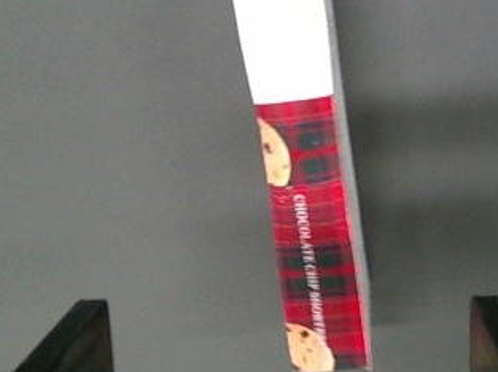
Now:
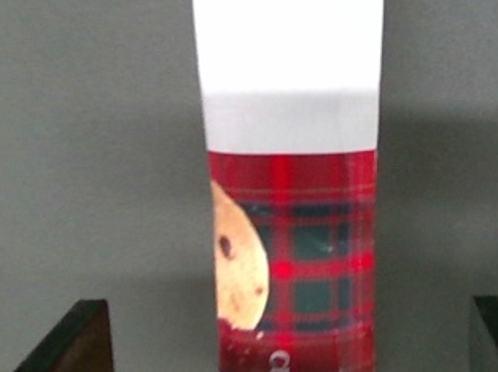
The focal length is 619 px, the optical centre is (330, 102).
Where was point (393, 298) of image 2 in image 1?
[380, 191]
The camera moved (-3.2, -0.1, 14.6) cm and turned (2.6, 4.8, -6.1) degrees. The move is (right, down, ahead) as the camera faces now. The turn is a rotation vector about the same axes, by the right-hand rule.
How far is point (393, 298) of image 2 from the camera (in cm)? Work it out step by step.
Match in image 1: (380, 191)
Lens distortion: small
Without the rotation = (380, 191) rotated by (-2.6, -4.8, 6.1) degrees = (317, 222)
Shift in x = 317 - 393 = -76 px
Pixels from centre = 317 - 330 = -13 px
Depth = (focal length · move right - pixels from centre · move ahead) / shift = (619 · (-3.2) - (-13) · 14.6) / (-76) = (-1980.8 - (-189.8)) / (-76) = -1791 / (-76) = 23.6 cm
